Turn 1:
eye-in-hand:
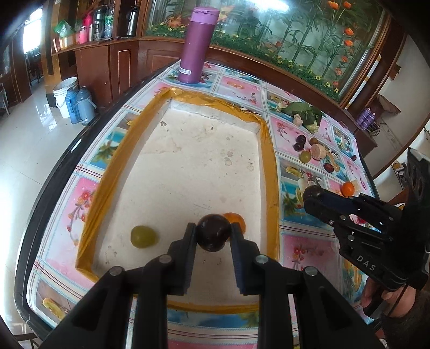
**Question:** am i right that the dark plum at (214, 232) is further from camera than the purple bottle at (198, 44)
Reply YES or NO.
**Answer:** NO

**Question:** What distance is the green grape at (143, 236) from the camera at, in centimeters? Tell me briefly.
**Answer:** Looks like 14.3 cm.

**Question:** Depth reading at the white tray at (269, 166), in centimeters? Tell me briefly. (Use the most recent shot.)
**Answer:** That's 22.2 cm.

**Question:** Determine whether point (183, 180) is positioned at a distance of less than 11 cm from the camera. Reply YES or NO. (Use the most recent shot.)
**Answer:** NO

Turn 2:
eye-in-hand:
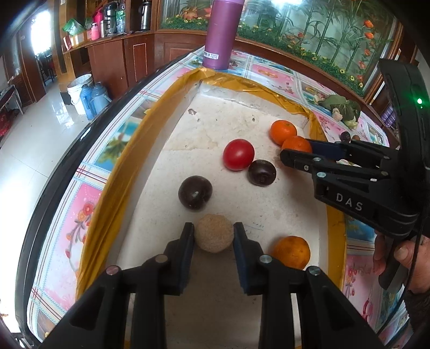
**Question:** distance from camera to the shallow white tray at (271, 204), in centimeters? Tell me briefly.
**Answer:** Maybe 15.1 cm.

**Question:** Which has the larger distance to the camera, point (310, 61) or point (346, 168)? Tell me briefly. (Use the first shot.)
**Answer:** It's point (310, 61).

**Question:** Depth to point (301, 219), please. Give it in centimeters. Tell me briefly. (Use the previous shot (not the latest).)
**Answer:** Roughly 22.8 cm from the viewpoint.

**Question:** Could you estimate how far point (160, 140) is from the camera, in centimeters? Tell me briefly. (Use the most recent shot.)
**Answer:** It's roughly 15.0 cm from the lens.

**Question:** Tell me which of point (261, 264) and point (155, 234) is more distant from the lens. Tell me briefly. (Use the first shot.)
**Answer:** I think point (155, 234).

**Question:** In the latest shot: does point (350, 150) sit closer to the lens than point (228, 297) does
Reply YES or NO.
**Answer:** NO

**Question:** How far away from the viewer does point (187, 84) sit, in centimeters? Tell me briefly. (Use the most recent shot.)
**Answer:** Point (187, 84) sits about 16.9 cm away.

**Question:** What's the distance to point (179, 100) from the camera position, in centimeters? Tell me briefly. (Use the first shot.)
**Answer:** Around 25.7 cm.

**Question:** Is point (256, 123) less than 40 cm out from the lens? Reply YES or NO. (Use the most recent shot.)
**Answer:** YES

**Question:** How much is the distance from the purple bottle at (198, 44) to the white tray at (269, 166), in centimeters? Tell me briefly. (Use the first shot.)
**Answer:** It comes to 33.0 cm.

